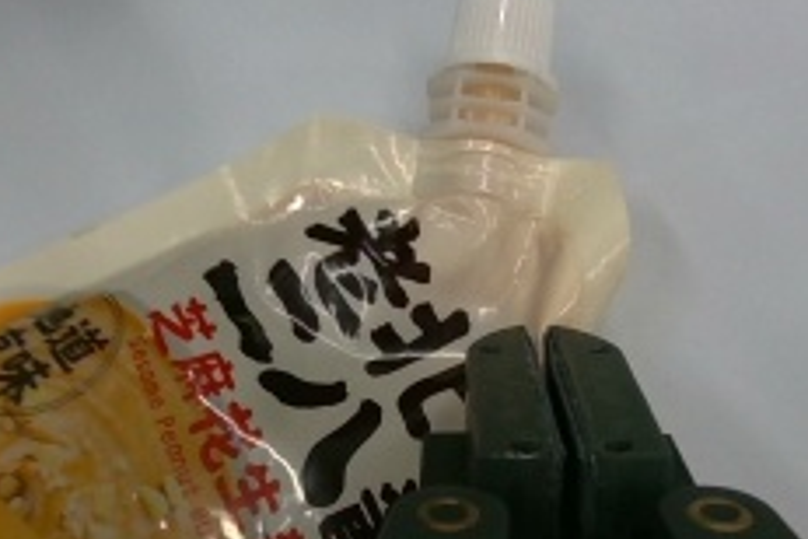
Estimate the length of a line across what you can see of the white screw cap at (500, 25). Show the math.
Real span ≈ 1.6 cm
Opposite edges: (459, 17), (552, 36)
Span in the image = √((552 - 459)² + (36 - 17)²) = 95 px
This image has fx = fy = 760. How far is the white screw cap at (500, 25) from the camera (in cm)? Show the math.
Distance = focal length × real span / span in the image = 760 × 1.6 / 95 = 12.8 cm
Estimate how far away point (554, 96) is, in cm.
12.9
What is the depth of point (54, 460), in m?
0.101
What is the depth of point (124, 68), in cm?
14.7
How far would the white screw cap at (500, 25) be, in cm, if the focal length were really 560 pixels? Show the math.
Distance = focal length × real span / span in the image = 560 × 1.6 / 95 = 9.4 cm
